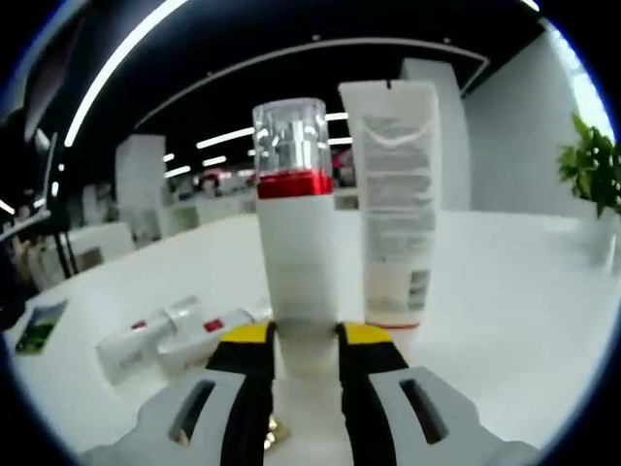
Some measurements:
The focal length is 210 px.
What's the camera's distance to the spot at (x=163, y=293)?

244 mm

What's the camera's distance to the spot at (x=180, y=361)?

108 mm

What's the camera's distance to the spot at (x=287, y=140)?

78 mm

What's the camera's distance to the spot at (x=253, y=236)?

556 mm

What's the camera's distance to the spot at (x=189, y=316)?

154 mm

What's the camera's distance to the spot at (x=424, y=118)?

90 mm

